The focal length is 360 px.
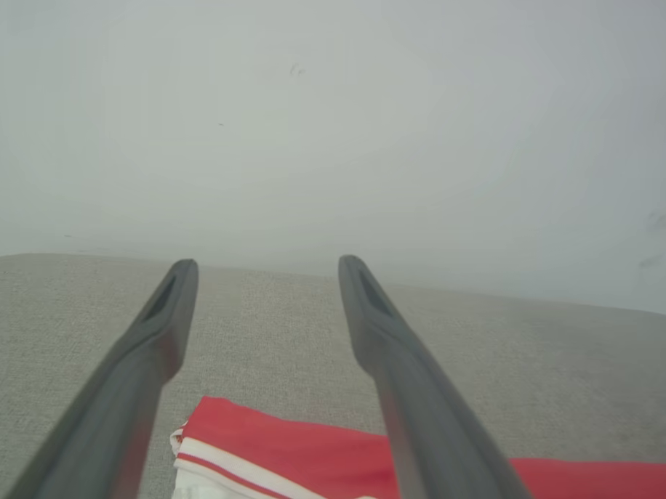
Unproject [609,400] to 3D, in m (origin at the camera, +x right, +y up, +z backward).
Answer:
(0.264, -0.145, -0.368)

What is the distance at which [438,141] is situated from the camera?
0.605 m

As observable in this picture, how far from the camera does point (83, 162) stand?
544 mm

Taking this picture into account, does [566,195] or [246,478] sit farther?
[566,195]

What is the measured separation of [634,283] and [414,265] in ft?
1.552

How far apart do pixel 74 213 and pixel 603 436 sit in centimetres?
77.0

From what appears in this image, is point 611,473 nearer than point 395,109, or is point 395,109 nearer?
point 611,473

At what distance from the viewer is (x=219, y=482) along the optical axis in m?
0.221

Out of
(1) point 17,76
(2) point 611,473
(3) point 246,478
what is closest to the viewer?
(3) point 246,478

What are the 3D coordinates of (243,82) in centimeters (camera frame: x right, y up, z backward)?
(-13.6, 25.8, -52.6)

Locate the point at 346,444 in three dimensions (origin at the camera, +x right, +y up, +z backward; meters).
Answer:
(0.009, -0.138, -0.258)

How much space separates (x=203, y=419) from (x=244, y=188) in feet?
1.381

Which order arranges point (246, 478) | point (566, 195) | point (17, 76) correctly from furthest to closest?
1. point (566, 195)
2. point (17, 76)
3. point (246, 478)

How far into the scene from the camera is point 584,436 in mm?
320

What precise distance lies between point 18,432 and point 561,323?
581mm

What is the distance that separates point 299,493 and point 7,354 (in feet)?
0.878

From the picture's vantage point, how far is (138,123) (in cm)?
52.9

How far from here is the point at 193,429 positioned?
0.791ft

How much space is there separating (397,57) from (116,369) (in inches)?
23.17

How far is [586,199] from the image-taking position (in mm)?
689

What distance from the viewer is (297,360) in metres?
0.332

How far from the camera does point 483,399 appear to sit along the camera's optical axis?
33.5 cm

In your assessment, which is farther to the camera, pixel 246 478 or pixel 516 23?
pixel 516 23
